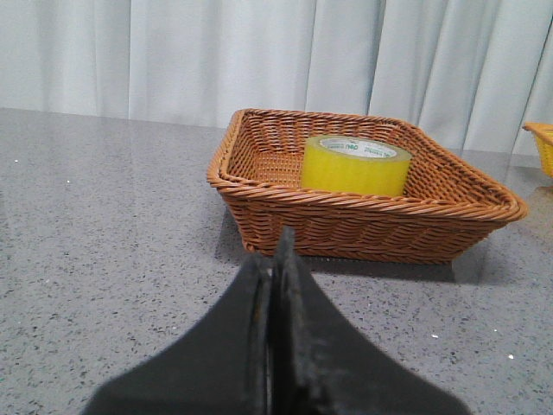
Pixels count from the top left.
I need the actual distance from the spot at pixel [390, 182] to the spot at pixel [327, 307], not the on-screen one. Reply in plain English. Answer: Straight-line distance, the spot at pixel [390, 182] to the spot at pixel [327, 307]: 33.9 centimeters.
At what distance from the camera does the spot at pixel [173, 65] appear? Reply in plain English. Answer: The spot at pixel [173, 65] appears at a camera distance of 73.8 centimeters.
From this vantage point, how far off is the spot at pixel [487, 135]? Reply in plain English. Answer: From the look of it, the spot at pixel [487, 135] is 79.1 centimeters from the camera.
